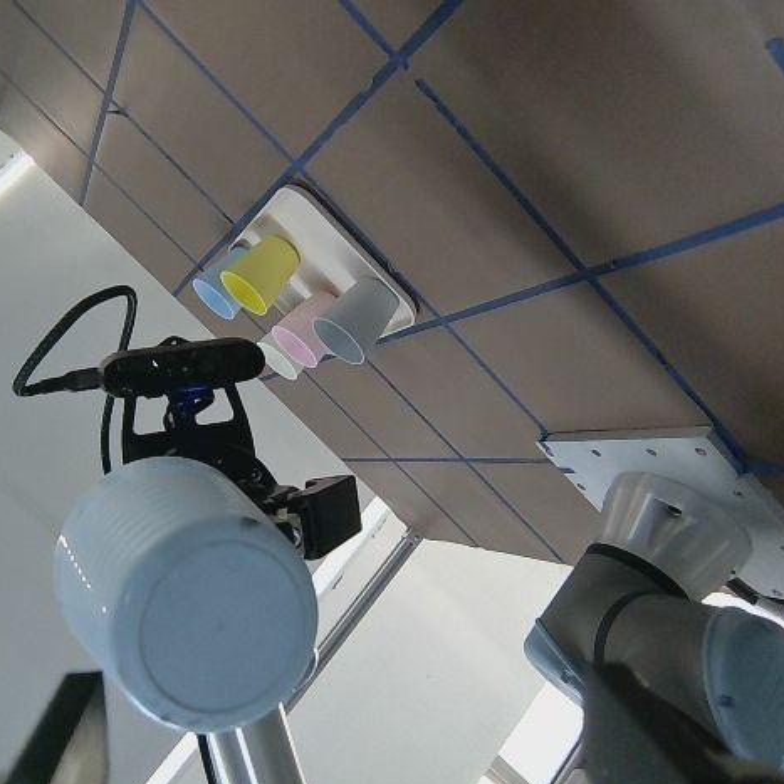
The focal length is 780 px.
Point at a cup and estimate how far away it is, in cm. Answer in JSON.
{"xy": [257, 277], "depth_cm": 97.6}
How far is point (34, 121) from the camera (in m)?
1.277
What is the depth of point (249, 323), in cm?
134.2
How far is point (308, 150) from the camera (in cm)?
80.5
